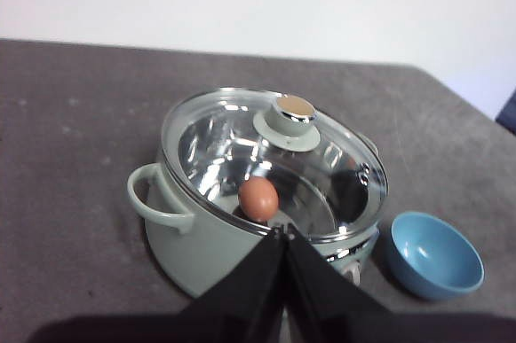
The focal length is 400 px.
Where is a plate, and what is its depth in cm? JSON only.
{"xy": [436, 254], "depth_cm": 53.2}
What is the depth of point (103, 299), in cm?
38.5
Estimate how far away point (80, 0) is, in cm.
71.7
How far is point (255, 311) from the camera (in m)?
0.080
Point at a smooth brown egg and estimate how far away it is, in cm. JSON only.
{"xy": [258, 198], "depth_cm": 43.4}
